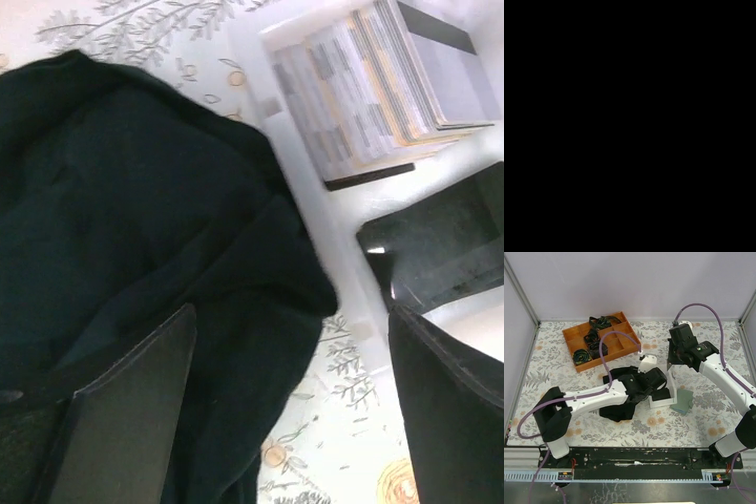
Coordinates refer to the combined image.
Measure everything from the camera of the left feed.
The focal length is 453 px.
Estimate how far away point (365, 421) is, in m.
0.25
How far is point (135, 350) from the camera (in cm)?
10.1
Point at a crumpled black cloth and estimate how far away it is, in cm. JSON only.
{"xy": [115, 233], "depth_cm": 17.6}
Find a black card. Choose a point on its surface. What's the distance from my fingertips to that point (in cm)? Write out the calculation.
Where the fingertips would meet: pixel (292, 313), depth ≈ 14.9 cm
Black card: pixel (455, 237), depth ≈ 23.7 cm
Ahead = object depth - fingertip depth = 23.7 - 14.9 = 8.8 cm
Right of the fingertips ≈ 8.4 cm
Down from the fingertips ≈ -2.9 cm
Distance = √(ahead² + right² + down²) = √(8.8² + 8.4² + (-2.9)²) = 12.5 cm
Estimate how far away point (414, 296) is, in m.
0.24
